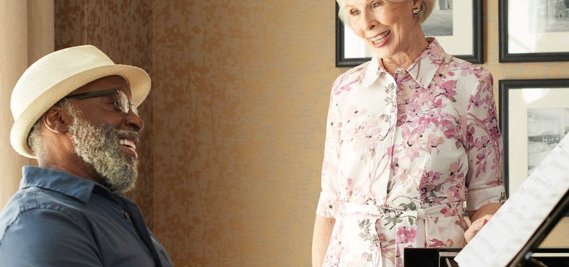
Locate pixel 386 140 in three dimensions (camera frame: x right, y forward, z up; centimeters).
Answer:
(29, 232, -2)

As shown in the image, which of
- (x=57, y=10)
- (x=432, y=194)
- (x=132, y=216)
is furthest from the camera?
(x=57, y=10)

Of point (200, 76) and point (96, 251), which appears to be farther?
point (200, 76)

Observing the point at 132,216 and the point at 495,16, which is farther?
the point at 495,16

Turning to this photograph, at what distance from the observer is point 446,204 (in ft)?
7.45

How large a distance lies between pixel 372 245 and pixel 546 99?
1285mm

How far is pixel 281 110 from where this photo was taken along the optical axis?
3.42 metres

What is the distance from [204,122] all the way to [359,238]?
1.34 meters

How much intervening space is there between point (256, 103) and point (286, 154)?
0.24m

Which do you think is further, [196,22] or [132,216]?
[196,22]

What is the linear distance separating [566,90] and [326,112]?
0.94 m

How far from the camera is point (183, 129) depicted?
3485mm

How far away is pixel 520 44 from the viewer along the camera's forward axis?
321cm

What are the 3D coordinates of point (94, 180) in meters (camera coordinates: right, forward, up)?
(-0.41, 1.78, -0.10)

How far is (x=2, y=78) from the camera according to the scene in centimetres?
244

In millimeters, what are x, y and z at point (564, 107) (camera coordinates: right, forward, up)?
(1074, 3183, 99)

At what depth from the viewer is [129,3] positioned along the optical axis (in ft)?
10.8

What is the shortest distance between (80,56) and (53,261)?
1.73 feet

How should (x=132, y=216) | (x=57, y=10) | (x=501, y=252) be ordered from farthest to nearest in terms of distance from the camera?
(x=57, y=10) → (x=132, y=216) → (x=501, y=252)

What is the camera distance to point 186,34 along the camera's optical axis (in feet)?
11.5

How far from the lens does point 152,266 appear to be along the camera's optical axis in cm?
171

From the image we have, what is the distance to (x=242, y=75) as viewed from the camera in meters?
3.45

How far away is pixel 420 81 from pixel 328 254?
56 centimetres
